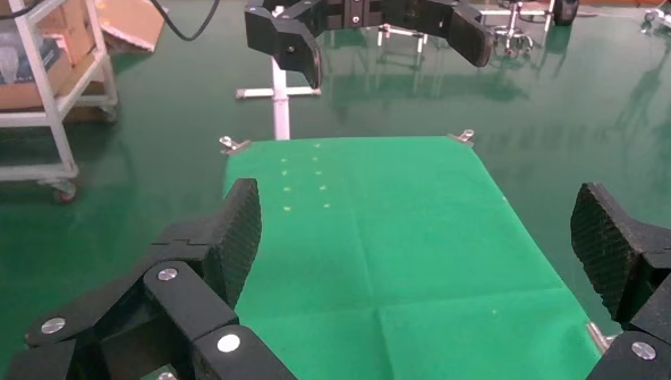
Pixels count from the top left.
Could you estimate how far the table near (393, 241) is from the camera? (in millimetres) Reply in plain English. The table near (393, 241) sits 991 mm from the camera.
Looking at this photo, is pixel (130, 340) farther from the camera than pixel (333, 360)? no
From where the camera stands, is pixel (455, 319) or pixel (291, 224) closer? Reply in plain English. Between pixel (455, 319) and pixel (291, 224), the lens is nearest to pixel (455, 319).
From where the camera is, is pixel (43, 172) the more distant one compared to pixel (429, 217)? yes
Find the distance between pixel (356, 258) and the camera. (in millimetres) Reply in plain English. Looking through the camera, pixel (356, 258) is about 961 mm away.
